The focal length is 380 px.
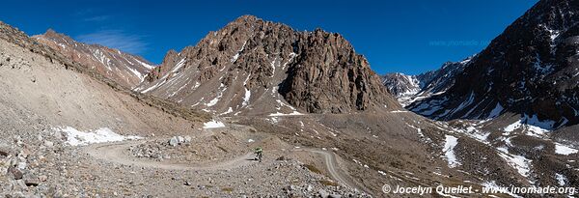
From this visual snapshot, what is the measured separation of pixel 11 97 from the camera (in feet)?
151

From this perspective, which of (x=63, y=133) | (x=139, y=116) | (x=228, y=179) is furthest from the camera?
(x=139, y=116)

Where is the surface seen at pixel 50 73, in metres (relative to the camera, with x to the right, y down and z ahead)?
(-36.92, -3.88, 59.12)

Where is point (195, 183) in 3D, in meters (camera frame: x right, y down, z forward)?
(-7.48, 6.75, 30.42)

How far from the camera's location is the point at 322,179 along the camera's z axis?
43.5m

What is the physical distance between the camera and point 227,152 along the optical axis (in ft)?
186

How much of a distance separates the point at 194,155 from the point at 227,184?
15088 mm

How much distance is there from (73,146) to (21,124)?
16.9ft

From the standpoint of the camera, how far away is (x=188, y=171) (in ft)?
119

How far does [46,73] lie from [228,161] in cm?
3292

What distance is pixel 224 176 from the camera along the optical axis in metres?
36.7

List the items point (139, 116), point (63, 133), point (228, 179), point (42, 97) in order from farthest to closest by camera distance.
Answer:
1. point (139, 116)
2. point (42, 97)
3. point (63, 133)
4. point (228, 179)

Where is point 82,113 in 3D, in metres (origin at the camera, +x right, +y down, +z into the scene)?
(-30.38, 2.12, 56.12)

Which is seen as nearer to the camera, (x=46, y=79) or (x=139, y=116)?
(x=46, y=79)

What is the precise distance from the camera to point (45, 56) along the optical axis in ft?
213

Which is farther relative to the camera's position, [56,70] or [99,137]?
[56,70]

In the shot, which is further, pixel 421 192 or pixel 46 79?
pixel 421 192

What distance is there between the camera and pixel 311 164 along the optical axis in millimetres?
66438

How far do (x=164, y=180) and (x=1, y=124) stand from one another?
1753 cm

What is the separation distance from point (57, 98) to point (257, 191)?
39968mm

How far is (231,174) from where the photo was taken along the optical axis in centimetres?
3834

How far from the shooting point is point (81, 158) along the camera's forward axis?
29891 mm

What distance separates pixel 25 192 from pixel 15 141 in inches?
529
